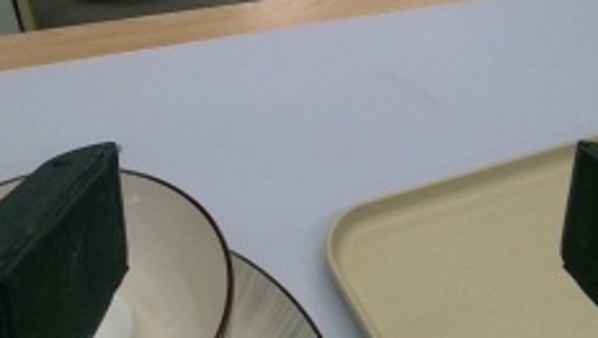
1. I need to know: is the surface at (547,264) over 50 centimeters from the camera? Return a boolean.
false
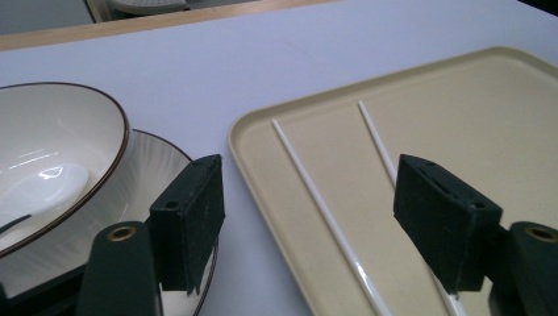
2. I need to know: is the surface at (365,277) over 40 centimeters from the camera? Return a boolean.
false
